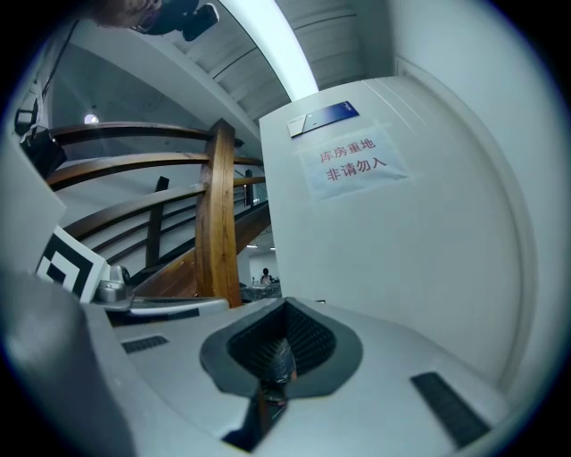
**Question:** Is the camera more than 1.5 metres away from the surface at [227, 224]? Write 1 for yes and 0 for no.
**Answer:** 0

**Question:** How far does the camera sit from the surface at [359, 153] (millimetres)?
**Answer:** It's 347 millimetres away.

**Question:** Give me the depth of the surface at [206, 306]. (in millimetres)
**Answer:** It's 115 millimetres away.

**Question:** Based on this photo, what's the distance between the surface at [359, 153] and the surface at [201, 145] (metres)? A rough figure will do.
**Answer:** I get 2.16 metres.

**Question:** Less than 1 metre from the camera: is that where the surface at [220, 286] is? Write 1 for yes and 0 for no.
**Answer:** 1

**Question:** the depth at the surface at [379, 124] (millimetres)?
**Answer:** It's about 329 millimetres away.

